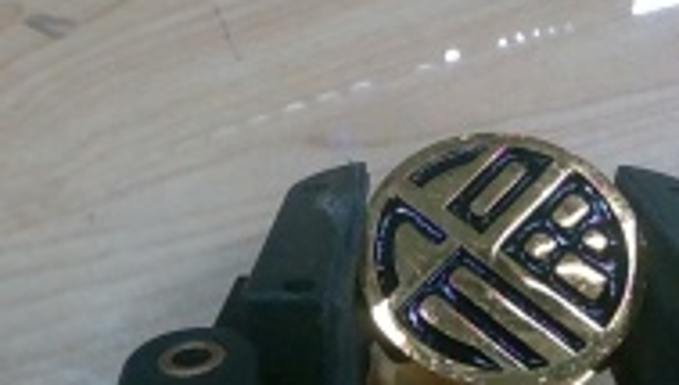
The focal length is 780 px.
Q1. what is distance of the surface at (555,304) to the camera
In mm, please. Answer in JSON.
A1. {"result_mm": 85}

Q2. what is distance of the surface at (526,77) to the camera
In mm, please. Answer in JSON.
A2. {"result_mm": 143}

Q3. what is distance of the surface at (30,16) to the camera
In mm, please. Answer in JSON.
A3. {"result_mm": 160}

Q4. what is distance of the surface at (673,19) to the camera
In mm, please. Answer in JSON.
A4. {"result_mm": 149}

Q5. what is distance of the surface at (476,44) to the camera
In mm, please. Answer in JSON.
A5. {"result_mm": 148}

